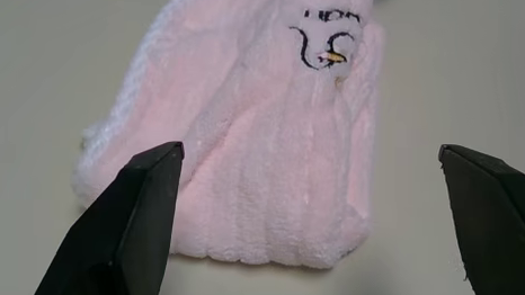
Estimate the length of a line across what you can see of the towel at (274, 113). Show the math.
Actual span ≈ 12.8 cm
Opposite edges: (115, 101), (376, 121)
Span in pixels = √((376 - 115)² + (121 - 101)²) = 262 px
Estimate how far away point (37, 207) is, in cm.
19.9
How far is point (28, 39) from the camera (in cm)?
29.9
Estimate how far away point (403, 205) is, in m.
0.197
